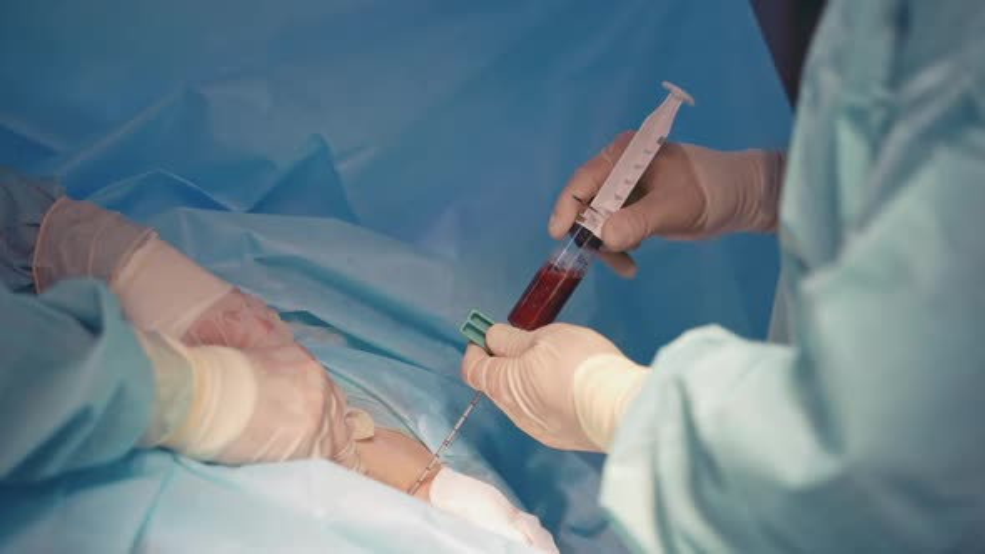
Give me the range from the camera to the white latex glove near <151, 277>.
72.7 cm
